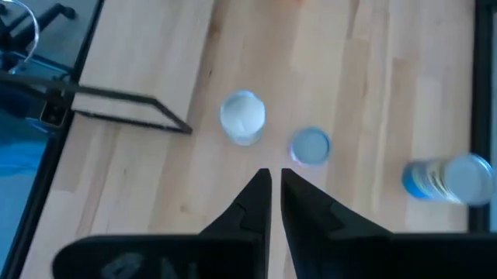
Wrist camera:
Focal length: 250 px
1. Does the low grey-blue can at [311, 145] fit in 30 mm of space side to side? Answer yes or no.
No
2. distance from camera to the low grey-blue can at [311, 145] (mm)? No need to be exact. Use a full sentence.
The estimated depth of the low grey-blue can at [311, 145] from the camera is 423 mm.
